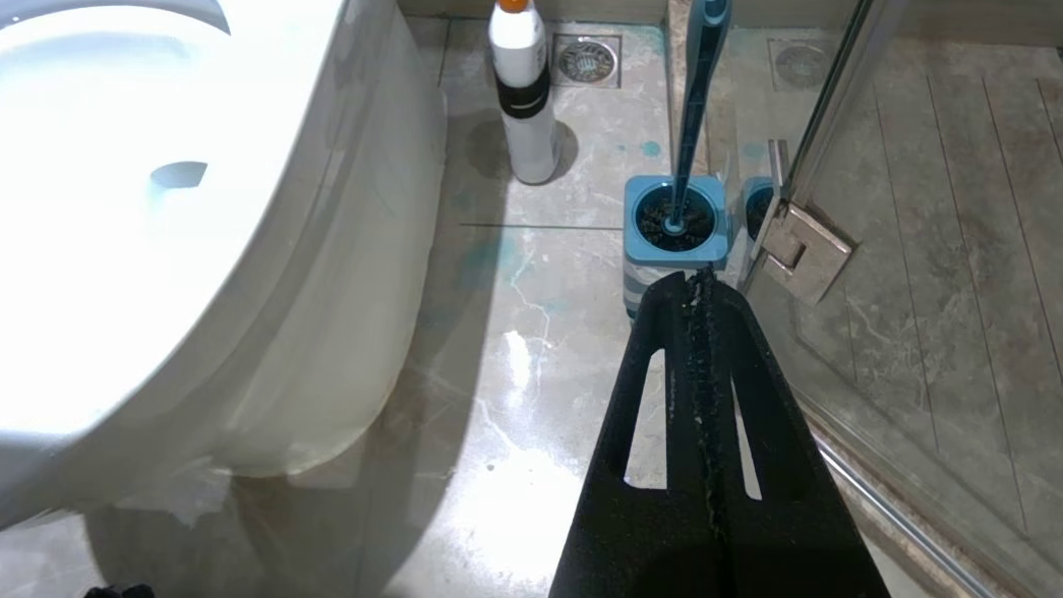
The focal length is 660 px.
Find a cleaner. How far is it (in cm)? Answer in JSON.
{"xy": [518, 39], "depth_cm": 64.0}
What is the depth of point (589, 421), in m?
0.714
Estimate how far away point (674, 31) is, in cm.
86.8
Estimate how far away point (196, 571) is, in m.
0.645
